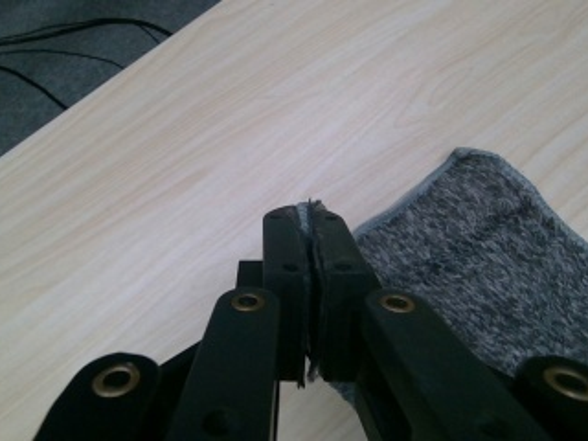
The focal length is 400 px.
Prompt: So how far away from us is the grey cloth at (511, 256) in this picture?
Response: Roughly 219 mm from the viewpoint.

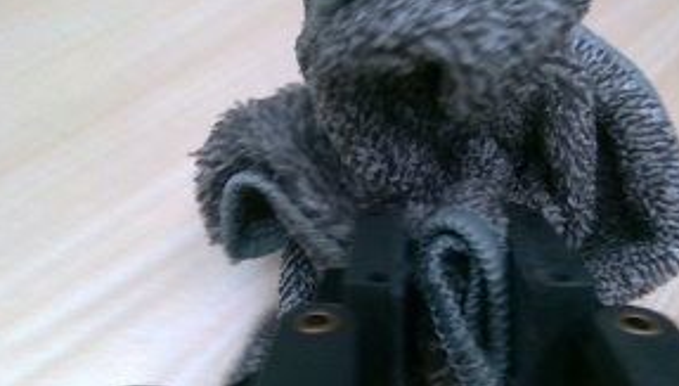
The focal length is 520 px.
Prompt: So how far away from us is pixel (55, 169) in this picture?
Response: Roughly 175 mm from the viewpoint.

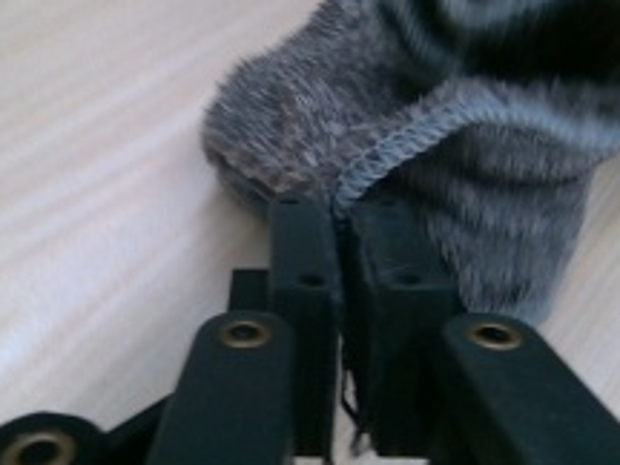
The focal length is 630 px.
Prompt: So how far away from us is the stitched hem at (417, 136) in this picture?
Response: Roughly 119 mm from the viewpoint.

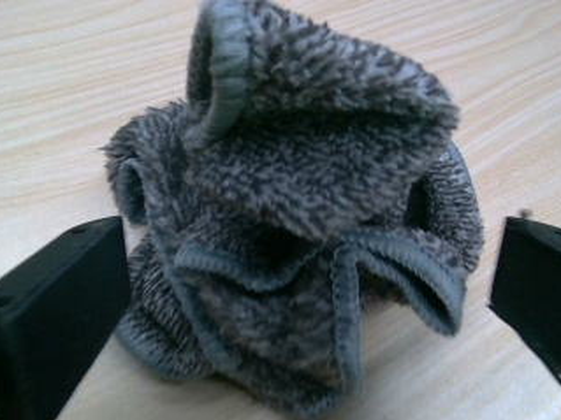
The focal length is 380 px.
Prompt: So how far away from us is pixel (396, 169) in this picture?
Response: Roughly 74 mm from the viewpoint.

